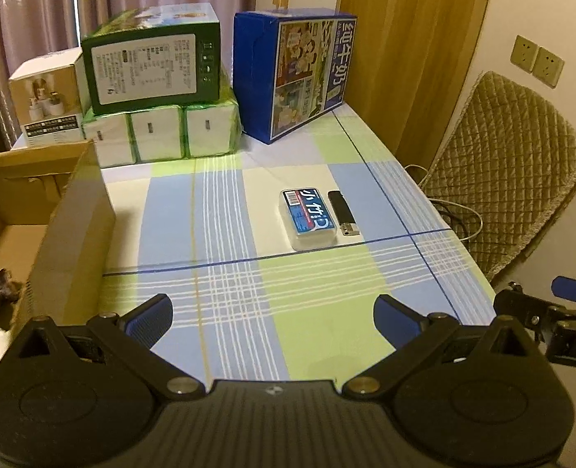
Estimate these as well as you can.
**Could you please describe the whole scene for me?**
A black gripper is held over a table with a pale blue and green checked surface, where a small white item with a blue label lies beside a slim dark one. Several boxes stand along the back, and a brown cardboard box sits on the left. Textured tan material can be seen on the right, beyond the table.

**Depth to the checked table at <236, 306>, please.**
approx. 12.8 inches

**What's the z-distance of the black lighter at <343, 217> from the camera?**
approx. 16.9 inches

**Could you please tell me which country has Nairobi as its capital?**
Kenya

**Not the pixel distance, the real one: how far is the cardboard box at <70, 224> from the small blue-labelled case at <309, 218>?**
approx. 10.7 inches

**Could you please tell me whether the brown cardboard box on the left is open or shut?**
It is open.

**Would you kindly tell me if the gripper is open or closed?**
The gripper is open, with its two fingers apart.

**How far away does the cardboard box at <70, 224> sit from the point where this was shot?**
approx. 9.2 inches

